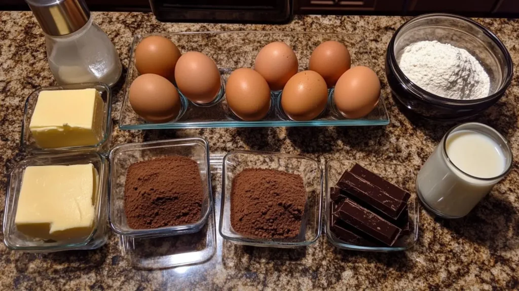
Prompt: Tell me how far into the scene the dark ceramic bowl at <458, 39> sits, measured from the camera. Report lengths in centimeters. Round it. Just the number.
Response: 52

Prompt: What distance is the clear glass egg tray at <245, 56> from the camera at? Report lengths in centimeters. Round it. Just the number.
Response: 52

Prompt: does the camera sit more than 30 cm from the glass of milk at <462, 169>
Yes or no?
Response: yes

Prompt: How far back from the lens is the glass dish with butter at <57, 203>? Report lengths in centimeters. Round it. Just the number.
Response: 42

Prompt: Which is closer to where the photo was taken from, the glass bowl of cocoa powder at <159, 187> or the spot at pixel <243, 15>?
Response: glass bowl of cocoa powder at <159, 187>

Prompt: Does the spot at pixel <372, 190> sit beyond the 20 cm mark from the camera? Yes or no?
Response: yes

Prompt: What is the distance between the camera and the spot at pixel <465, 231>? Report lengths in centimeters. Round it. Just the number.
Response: 45

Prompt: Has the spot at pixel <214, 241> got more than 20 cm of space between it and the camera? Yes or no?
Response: yes

